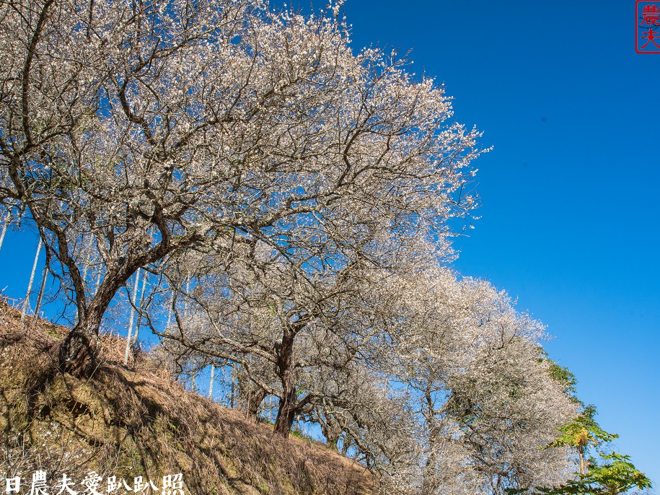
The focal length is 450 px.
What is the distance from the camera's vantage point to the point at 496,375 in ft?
51.3

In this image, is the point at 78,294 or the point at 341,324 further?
the point at 341,324

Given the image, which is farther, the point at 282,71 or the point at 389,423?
the point at 389,423

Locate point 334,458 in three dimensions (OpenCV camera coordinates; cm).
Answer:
(14, 668, 1434)

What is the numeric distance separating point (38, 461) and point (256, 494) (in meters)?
4.17

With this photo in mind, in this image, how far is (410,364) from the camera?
9895mm

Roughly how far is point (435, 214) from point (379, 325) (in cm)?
252

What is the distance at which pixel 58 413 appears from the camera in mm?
6406

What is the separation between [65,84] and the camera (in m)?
5.94

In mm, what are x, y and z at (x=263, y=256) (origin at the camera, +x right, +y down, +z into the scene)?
(-1770, 240, 12108)

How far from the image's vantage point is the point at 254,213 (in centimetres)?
707

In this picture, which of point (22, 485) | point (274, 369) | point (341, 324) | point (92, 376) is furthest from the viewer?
point (274, 369)

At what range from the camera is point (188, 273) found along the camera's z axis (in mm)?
8385

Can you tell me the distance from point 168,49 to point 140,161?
181cm

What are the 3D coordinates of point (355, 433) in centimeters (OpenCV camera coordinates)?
(66, 482, 1176)

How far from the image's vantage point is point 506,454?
15504mm

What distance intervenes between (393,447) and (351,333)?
12.7 feet

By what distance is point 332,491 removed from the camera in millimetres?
11209

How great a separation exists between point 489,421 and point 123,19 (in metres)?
15.1

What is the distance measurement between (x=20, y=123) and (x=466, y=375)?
1273cm

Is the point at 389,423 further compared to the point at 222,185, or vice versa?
the point at 389,423

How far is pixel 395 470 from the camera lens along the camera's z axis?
34.4ft

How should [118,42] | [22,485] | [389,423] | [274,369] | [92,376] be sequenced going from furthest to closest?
[274,369], [389,423], [92,376], [118,42], [22,485]
